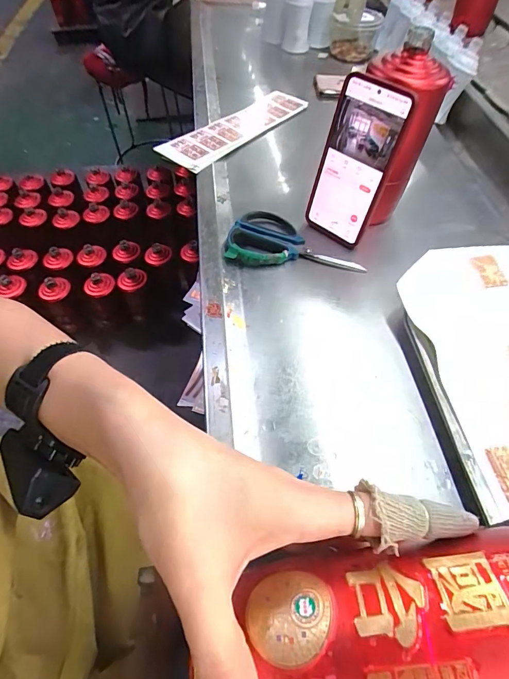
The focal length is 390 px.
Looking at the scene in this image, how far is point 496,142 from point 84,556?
800mm

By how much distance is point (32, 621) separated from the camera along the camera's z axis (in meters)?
0.261

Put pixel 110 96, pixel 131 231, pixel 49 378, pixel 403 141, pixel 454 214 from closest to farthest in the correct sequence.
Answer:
pixel 49 378, pixel 403 141, pixel 454 214, pixel 131 231, pixel 110 96

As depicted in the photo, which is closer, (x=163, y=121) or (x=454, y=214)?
(x=454, y=214)

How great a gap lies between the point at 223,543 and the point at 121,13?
1.596 meters

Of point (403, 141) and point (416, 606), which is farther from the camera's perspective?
point (403, 141)

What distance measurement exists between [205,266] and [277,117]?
391mm

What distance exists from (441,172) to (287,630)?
0.700 m

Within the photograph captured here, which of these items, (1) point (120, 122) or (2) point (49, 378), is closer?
(2) point (49, 378)

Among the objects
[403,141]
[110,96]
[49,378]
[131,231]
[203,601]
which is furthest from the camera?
[110,96]

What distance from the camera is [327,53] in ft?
2.949

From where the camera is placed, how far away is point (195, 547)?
157 millimetres

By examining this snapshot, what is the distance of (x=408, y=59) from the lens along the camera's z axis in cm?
40.1

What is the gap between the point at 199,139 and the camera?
0.604 m

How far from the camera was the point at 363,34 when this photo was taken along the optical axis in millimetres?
862

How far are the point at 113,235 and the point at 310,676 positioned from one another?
3.993 ft

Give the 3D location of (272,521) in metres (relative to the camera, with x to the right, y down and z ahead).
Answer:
(0.008, 0.079, 0.170)

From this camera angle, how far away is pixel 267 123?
2.228 feet

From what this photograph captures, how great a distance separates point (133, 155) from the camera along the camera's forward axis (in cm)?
182.9

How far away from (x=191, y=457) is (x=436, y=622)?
0.121 metres

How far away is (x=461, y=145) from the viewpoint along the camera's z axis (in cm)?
68.8

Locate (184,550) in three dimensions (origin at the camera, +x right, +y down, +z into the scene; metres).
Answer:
(-0.028, 0.084, 0.155)

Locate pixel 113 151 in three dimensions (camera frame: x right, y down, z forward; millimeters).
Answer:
(-654, -872, 1810)
